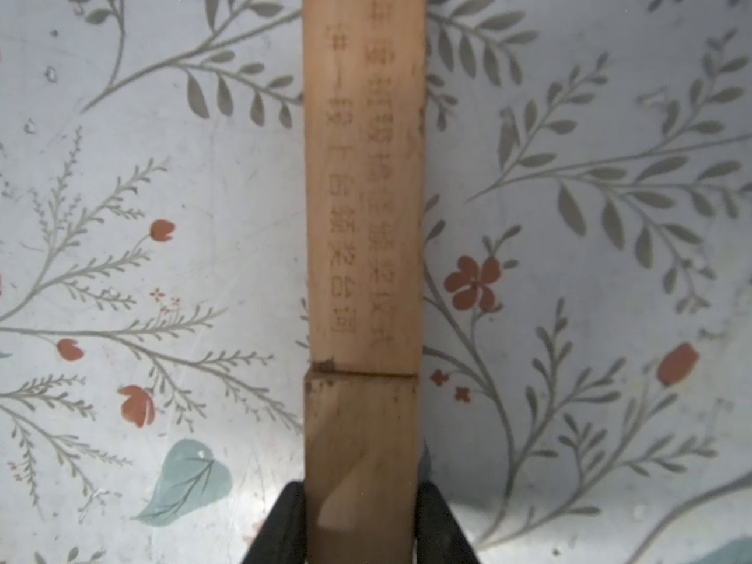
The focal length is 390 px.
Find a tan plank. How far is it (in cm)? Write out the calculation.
Location: (364, 4)
Edge pixels: (305, 168), (423, 168)
Span in pixels = 423 - 305 = 118 px
True span ≈ 2.3 cm
Depth = focal length · true span / span in pixels = 390 · 2.3 / 118 = 7.6 cm
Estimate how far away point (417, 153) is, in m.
0.077
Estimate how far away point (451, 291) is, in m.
0.094
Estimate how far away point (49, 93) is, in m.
0.102
